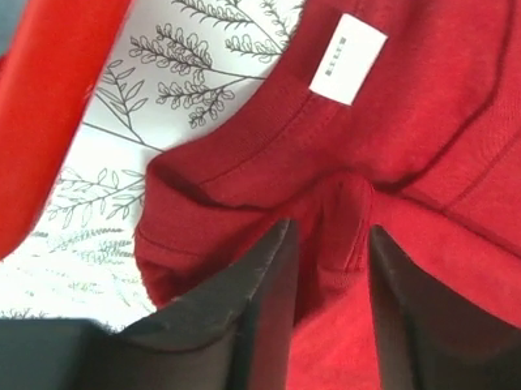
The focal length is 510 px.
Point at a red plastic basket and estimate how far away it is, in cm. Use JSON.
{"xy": [1, 121], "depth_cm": 8.6}
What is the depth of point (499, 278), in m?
0.22
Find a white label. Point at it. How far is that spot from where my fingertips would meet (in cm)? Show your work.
Where the fingertips would meet: at (328, 235), depth ≈ 14.9 cm
White label: at (357, 43), depth ≈ 16.3 cm
Ahead = object depth - fingertip depth = 16.3 - 14.9 = 1.4 cm
Right of the fingertips ≈ 0.9 cm
Down from the fingertips ≈ -5.9 cm
Distance = √(ahead² + right² + down²) = √(1.4² + 0.9² + (-5.9)²) = 6.1 cm
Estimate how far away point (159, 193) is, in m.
0.17
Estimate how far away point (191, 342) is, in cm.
6.6
